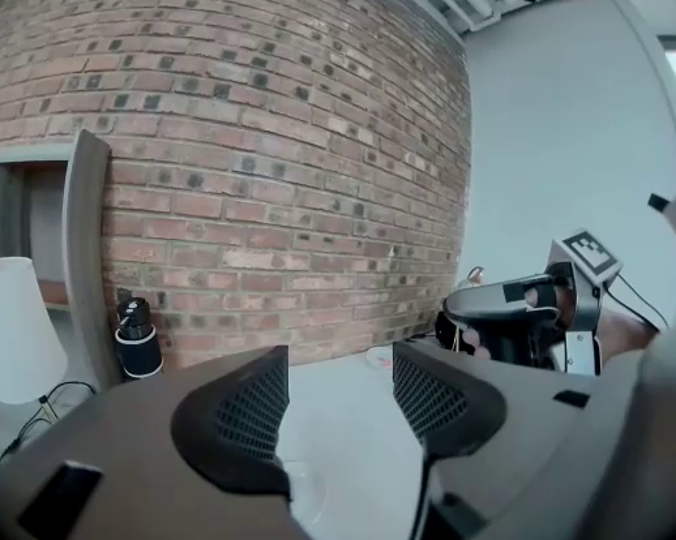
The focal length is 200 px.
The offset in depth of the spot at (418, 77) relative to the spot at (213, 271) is 0.136 m.
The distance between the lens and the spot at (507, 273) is 0.751 m.
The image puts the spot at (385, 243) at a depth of 0.661 m.
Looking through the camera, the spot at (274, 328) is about 0.536 m away.
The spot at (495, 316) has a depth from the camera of 0.144 m.
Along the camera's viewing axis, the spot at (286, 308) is 0.539 m out.
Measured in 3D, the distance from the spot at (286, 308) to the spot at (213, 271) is 0.215 m.
